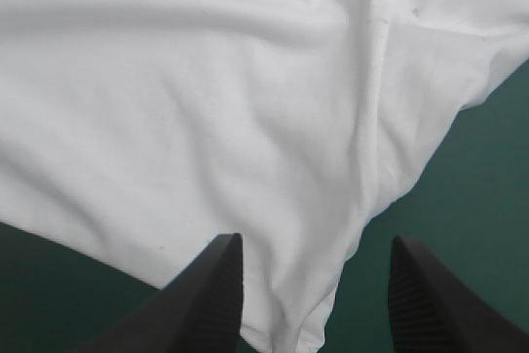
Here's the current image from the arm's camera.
teleop check: sideways distance from claw to the T-shirt at <292, 322>?
=> Left by 0.012 metres
In the gripper's own coordinates, how far up or down is the T-shirt at <292, 322> from its approach axis?
=> Down by 0.112 metres
Distance the end effector must still advance to draw even with the T-shirt at <292, 322>?
=> 0.110 metres
